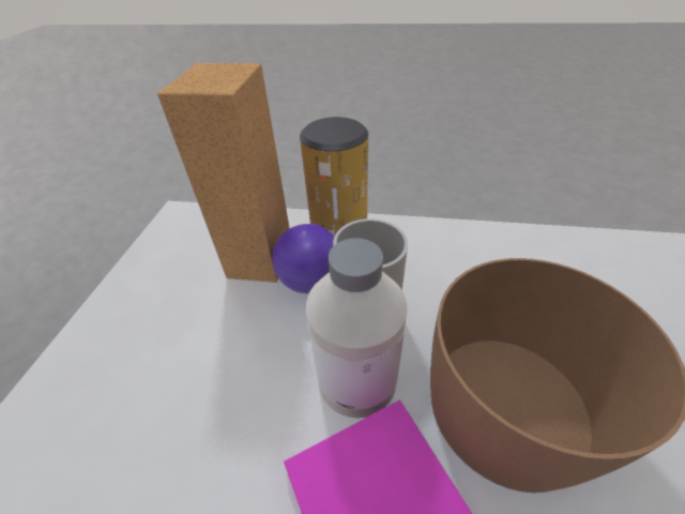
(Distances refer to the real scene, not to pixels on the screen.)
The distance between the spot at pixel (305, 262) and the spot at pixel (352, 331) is 12 centimeters.
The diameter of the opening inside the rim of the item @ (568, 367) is 13 centimeters.
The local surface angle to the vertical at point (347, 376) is 0°.
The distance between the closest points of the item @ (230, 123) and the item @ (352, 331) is 10 centimeters.
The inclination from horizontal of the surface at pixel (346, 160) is 90°.
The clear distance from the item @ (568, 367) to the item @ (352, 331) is 2 centimeters.
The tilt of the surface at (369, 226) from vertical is 2°.
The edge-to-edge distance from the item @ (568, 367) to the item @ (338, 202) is 15 centimeters.
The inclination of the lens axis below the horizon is 44°.
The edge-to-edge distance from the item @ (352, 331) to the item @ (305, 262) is 5 centimeters.
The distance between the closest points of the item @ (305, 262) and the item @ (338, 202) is 2 centimeters.
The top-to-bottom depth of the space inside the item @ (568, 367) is 9 centimeters.
